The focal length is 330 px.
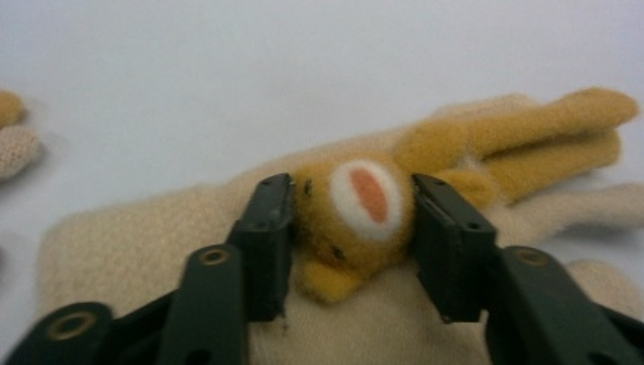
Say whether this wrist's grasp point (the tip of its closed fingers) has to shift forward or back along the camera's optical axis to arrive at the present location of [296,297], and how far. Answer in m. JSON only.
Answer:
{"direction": "back", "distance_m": 0.027}

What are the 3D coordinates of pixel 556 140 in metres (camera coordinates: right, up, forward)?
(0.092, 0.016, 0.129)

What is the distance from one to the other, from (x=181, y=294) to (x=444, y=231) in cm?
5.5

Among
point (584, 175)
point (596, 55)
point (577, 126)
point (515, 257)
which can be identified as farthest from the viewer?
point (596, 55)

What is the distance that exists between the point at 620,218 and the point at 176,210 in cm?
14.0

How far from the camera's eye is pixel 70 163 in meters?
0.127

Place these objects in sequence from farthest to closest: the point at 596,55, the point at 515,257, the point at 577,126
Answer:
1. the point at 596,55
2. the point at 577,126
3. the point at 515,257

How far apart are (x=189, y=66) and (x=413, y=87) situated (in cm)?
11.0

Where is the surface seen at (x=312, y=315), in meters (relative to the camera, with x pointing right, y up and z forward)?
(-0.002, -0.034, 0.084)

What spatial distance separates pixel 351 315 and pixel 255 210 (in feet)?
0.121

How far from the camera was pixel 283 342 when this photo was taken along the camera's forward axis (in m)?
0.079

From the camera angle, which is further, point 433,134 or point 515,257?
point 433,134

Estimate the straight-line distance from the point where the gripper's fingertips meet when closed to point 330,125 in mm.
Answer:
46

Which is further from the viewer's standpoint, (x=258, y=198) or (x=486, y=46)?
(x=486, y=46)

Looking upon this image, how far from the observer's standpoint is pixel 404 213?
0.086 metres

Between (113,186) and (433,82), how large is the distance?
0.151 meters

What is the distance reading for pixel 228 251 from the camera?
68mm

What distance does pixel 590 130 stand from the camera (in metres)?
0.126

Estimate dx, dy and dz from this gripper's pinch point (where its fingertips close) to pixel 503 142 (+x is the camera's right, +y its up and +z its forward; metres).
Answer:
(0.054, 0.020, 0.002)

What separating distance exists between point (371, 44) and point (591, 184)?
0.397 ft

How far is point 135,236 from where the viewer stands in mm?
82

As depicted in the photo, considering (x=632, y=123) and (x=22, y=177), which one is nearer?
(x=22, y=177)

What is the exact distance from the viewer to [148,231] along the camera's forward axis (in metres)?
0.083

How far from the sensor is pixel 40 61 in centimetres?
15.3

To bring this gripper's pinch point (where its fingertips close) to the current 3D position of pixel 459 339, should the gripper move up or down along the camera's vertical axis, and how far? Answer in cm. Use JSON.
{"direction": "down", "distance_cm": 3.3}

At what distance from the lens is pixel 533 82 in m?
0.174

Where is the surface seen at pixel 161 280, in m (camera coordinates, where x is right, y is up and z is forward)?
(-0.038, -0.023, 0.078)
